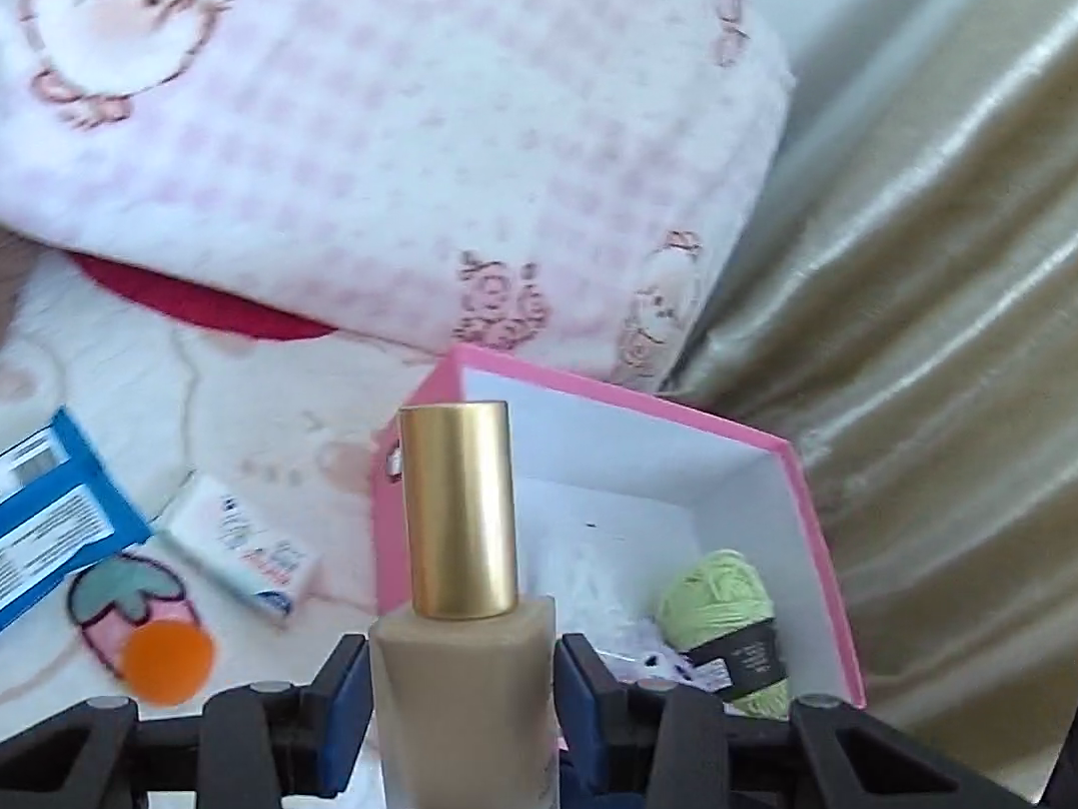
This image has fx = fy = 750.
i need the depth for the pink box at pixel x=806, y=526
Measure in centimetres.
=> ~48.9 centimetres
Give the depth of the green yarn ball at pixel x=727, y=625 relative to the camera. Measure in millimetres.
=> ~452 millimetres
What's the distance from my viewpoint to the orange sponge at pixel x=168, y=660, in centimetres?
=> ~31.3 centimetres
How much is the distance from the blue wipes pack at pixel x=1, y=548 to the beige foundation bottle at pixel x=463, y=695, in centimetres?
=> ~27.6 centimetres
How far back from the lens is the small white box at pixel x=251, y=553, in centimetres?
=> ~37.2 centimetres
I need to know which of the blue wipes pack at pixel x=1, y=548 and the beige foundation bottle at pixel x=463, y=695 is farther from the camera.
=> The blue wipes pack
